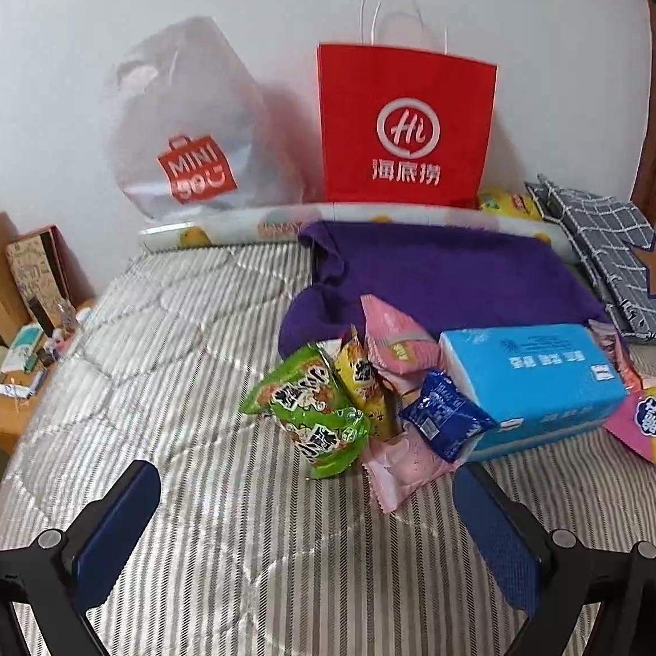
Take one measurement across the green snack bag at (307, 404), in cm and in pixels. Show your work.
True size ~ 7.5 cm
Edge pixels: (271, 370), (360, 453)
Size in the image = sqrt((360 - 271)**2 + (453 - 370)**2) = 122 px
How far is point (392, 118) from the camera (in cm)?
36.0
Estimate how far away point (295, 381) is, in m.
0.21
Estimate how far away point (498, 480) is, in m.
0.22
